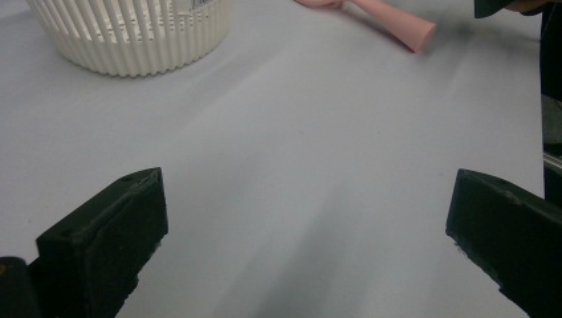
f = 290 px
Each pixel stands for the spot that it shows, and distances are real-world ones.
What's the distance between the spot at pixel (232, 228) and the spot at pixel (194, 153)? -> Measured point to point, the spot at pixel (232, 228) and the spot at pixel (194, 153) are 0.059 m apart.
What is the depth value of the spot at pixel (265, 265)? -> From where the picture was taken, the spot at pixel (265, 265) is about 0.150 m away.
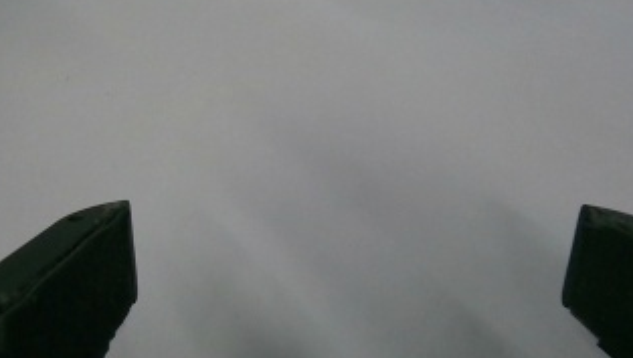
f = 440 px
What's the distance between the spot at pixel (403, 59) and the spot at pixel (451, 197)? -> Measured point to point, the spot at pixel (403, 59) and the spot at pixel (451, 197) are 0.067 m apart.
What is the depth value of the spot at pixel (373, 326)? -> From where the picture was taken, the spot at pixel (373, 326) is about 0.117 m away.
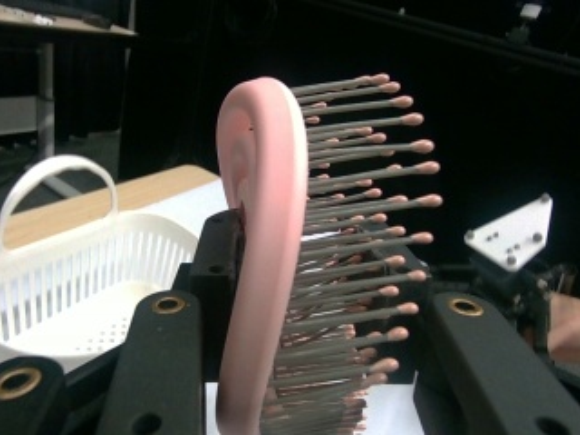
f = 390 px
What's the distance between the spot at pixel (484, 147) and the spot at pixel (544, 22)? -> Measured point to point, the spot at pixel (484, 147) and the spot at pixel (544, 22) are 0.346 m apart.
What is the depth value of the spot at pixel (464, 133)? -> From where the picture was taken, the spot at pixel (464, 133) is about 1.237 m away.
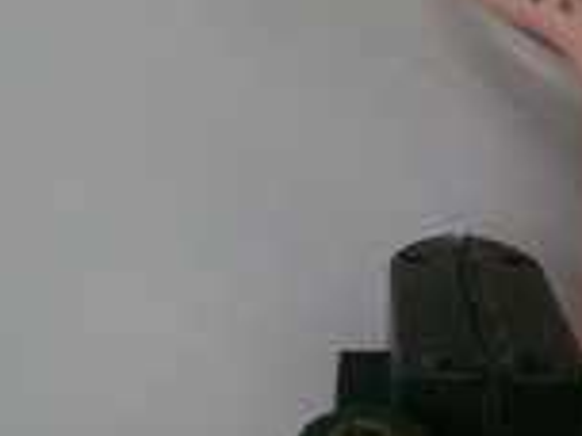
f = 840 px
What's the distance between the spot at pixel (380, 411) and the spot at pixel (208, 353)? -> Measured point to point, the spot at pixel (380, 411) and the spot at pixel (208, 353) are 0.066 m apart.
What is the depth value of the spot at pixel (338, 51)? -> From where the picture was taken, the spot at pixel (338, 51) is about 0.147 m away.
